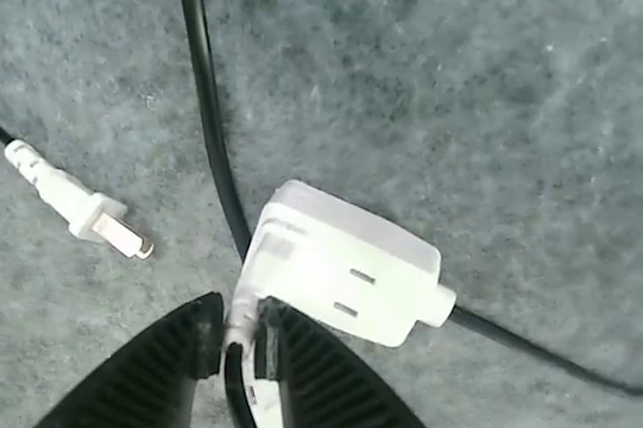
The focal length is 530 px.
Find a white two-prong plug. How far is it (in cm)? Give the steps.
Location: (92, 213)
Endpoints: (14, 167), (150, 252)
Size in pixels = √((150 − 14)² + (252 − 167)²) = 160 px
Real size ≈ 4.8 cm
Distance = focal length × real size / size in pixels = 530 × 4.8 / 160 = 15.9 cm
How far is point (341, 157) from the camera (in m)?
0.147
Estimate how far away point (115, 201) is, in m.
0.162
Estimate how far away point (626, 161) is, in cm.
13.0
